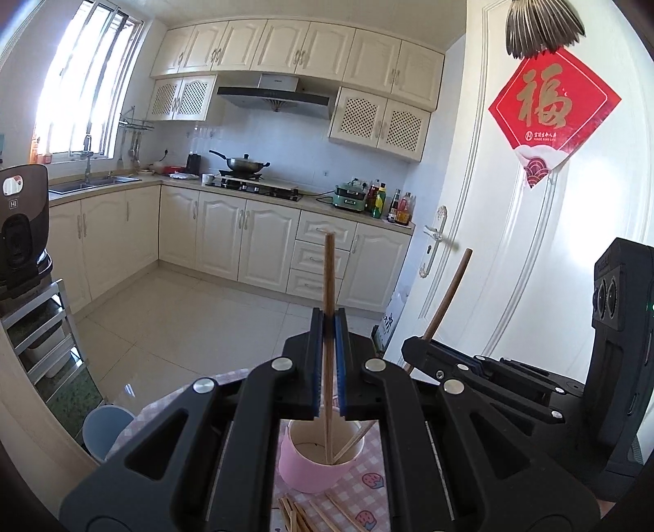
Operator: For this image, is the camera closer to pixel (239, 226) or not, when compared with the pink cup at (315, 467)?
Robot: No.
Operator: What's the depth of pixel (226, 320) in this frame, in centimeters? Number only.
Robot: 152.8
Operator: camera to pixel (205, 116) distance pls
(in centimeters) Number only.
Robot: 175.5
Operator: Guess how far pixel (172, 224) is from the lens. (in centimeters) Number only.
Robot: 177.7
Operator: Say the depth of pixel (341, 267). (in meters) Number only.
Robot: 1.859
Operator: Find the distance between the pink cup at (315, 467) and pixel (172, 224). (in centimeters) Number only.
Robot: 209.2
